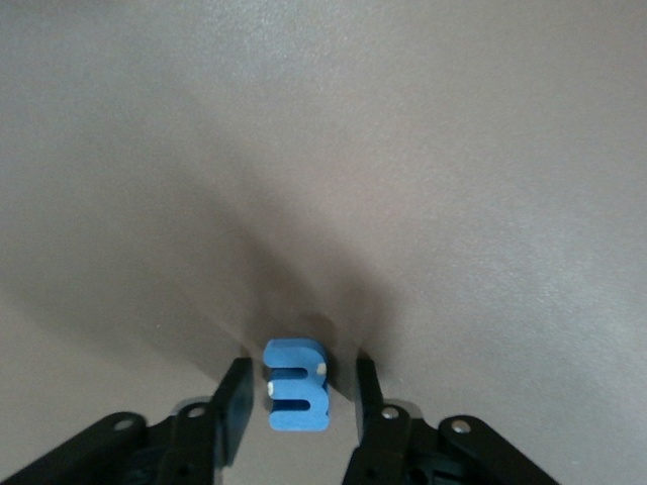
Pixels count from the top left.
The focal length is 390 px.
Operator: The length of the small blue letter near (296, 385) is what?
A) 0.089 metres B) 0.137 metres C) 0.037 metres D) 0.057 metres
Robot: C
